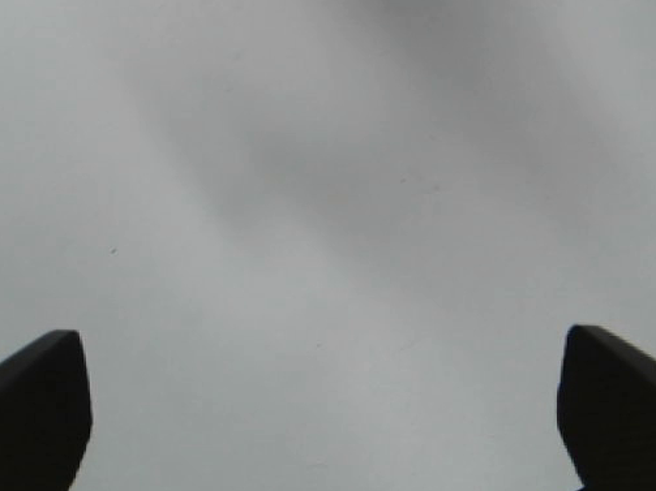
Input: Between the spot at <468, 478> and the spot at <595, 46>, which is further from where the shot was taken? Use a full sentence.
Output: Between the spot at <595, 46> and the spot at <468, 478>, the more distant from the lens is the spot at <468, 478>.
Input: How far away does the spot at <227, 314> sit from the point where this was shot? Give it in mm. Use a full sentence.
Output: From the viewpoint of this photo, the spot at <227, 314> is 268 millimeters away.
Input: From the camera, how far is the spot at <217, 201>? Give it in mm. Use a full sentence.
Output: Relative to the camera, the spot at <217, 201> sits at a depth of 258 millimeters.
